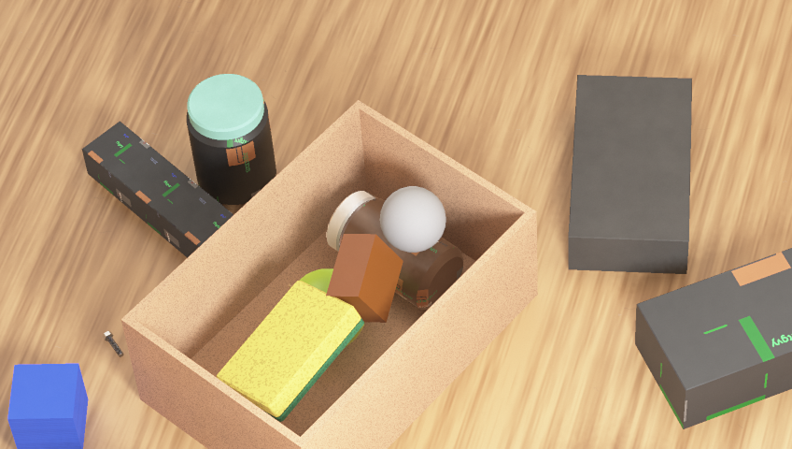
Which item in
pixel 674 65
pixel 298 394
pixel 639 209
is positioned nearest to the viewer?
pixel 298 394

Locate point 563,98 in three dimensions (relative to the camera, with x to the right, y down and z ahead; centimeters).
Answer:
(15.7, -11.8, 237.5)

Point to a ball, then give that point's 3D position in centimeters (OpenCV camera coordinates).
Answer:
[413,219], at (1.5, -0.4, 215.2)

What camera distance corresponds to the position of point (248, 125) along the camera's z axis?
2239 mm

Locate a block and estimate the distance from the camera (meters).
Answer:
(365, 276), 2.113 meters

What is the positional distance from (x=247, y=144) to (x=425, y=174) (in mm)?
162

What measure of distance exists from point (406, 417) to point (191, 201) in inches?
11.57

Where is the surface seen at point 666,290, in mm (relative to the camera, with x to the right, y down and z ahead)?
(238, 58, 2236)

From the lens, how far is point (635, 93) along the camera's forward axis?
2311 mm

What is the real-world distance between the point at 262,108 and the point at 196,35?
22.3 centimetres

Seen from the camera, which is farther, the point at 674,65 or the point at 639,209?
the point at 674,65

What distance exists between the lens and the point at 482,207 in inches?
86.20

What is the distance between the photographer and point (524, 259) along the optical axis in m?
2.18

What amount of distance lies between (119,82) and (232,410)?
47.2 centimetres

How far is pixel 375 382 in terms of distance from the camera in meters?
2.06

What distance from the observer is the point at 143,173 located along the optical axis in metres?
2.30

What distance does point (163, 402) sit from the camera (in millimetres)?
2160

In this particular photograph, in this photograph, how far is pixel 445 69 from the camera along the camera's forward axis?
2.40 m

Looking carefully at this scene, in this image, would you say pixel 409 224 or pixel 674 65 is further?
pixel 674 65
